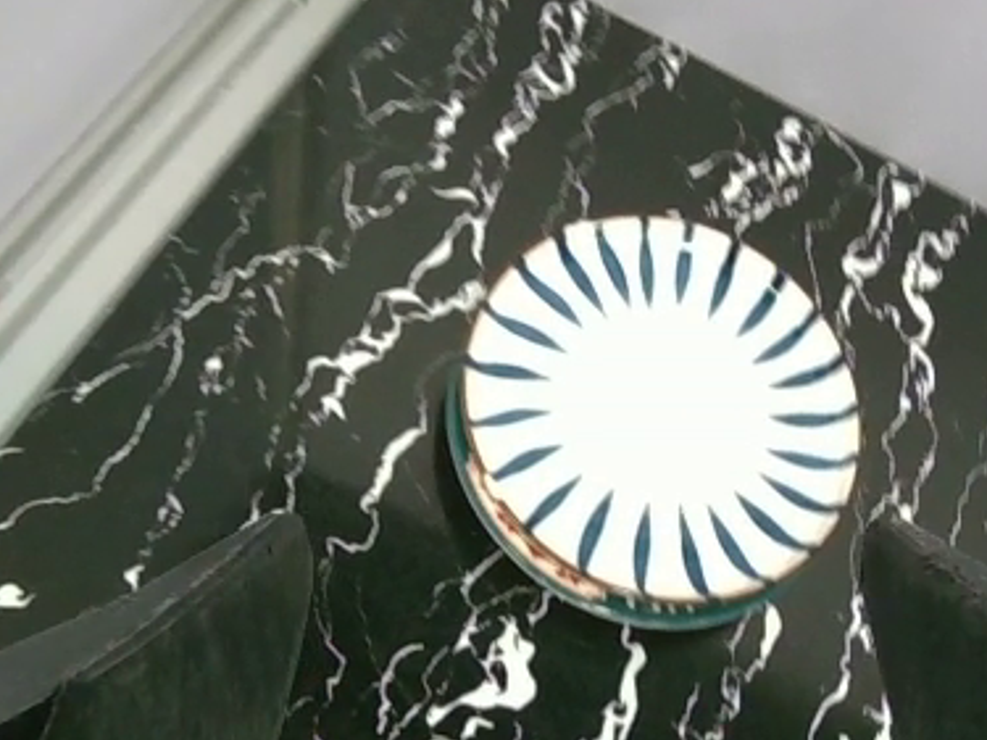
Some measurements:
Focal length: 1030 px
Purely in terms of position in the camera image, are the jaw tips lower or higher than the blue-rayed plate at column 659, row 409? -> lower
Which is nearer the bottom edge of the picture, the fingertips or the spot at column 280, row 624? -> the spot at column 280, row 624
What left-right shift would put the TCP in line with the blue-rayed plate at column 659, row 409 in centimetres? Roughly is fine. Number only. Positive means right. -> +3
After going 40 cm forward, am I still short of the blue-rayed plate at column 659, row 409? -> nope
